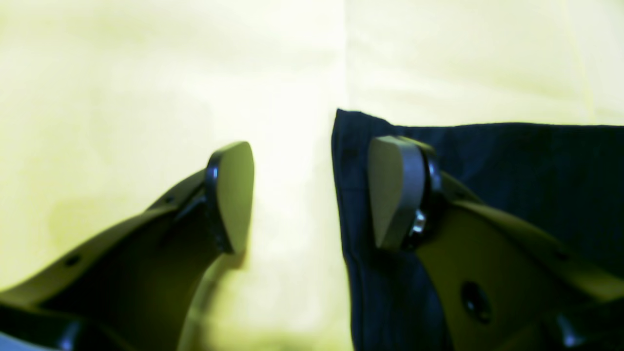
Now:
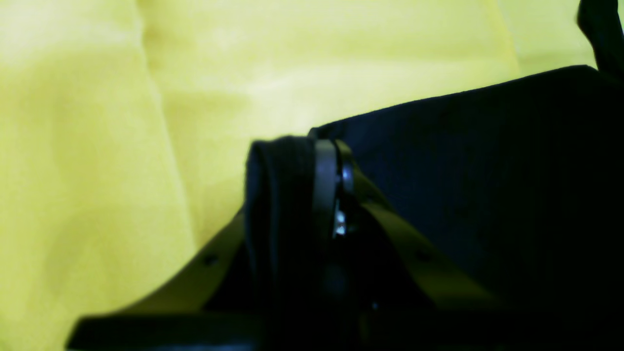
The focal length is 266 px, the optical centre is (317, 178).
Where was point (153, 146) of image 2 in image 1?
[322, 130]
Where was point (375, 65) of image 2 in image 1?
[474, 102]
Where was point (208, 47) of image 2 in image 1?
[363, 68]
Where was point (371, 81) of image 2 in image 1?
[470, 113]
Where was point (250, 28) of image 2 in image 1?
[391, 59]
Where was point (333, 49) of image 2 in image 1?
[445, 85]
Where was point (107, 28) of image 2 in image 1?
[304, 45]
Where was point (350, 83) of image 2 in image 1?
[454, 112]
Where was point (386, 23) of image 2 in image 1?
[486, 71]
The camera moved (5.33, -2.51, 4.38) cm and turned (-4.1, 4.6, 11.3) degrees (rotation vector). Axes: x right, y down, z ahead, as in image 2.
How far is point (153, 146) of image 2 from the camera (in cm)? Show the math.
Match in image 1: (322, 130)
Lens distortion: small
Without the rotation = (322, 130) rotated by (4.1, -4.6, -11.3) degrees = (289, 112)
Disparity in x = 289 - 153 = 136 px
Pixels from centre = 289 - 317 = -28 px
Depth = (focal length * move right - pixels from centre * move ahead) / disparity = (266 * 5.33 - (-28) * 4.38) / 136 = (1417.78 - (-122.64)) / 136 = 1540.42 / 136 = 11.3 cm
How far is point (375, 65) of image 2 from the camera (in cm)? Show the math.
Match in image 1: (474, 102)
Lens distortion: small
Without the rotation = (474, 102) rotated by (4.1, -4.6, -11.3) degrees = (431, 57)
Disparity in x = 431 - 375 = 56 px
Pixels from centre = 431 - 317 = 114 px
Depth = (focal length * move right - pixels from centre * move ahead) / disparity = (266 * 5.33 - 114 * 4.38) / 56 = (1417.78 - 499.32) / 56 = 918.46 / 56 = 16.4 cm
